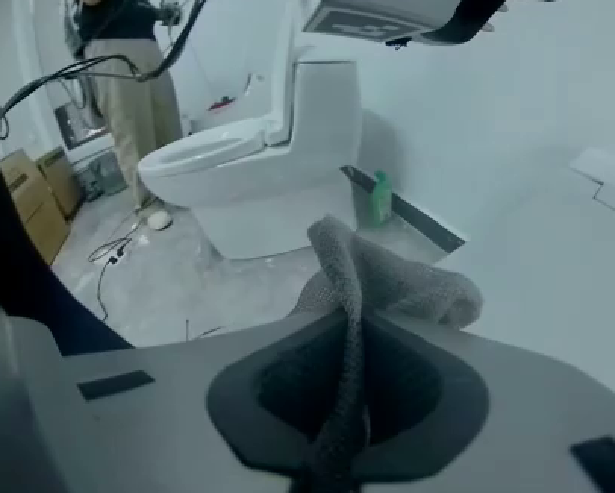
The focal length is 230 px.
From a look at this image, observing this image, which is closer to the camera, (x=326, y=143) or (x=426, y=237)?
(x=326, y=143)

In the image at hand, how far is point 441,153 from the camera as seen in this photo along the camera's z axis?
23.00 inches

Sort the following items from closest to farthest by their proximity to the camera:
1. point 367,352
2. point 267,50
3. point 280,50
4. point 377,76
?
1. point 367,352
2. point 280,50
3. point 377,76
4. point 267,50

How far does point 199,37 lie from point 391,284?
100.79 inches

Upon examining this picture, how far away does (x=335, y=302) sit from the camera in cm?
11.1

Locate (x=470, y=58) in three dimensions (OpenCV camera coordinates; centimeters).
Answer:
(38.0, -43.8, 33.8)

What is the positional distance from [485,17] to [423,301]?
18.5 centimetres

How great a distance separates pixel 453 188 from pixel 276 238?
66.1 cm

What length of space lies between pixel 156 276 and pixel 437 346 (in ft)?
3.770

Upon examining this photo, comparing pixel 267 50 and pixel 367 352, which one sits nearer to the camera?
pixel 367 352

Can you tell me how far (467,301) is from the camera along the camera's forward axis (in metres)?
0.105

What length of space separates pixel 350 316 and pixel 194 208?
852mm

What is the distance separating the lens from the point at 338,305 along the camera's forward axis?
0.110m

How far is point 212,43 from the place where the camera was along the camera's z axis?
1562 mm

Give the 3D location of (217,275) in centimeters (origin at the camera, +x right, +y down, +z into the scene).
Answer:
(-35.4, 11.9, 91.8)

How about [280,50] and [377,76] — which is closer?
[280,50]

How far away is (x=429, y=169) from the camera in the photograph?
2.186ft

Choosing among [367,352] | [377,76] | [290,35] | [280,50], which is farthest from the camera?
[377,76]

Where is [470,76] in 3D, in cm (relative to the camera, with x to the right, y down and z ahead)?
(39.1, -40.4, 36.7)

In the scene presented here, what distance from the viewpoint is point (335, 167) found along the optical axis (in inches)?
27.94

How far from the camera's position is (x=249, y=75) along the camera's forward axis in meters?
1.356

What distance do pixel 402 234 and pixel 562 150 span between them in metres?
0.639

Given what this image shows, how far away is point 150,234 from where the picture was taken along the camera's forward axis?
1.225 metres
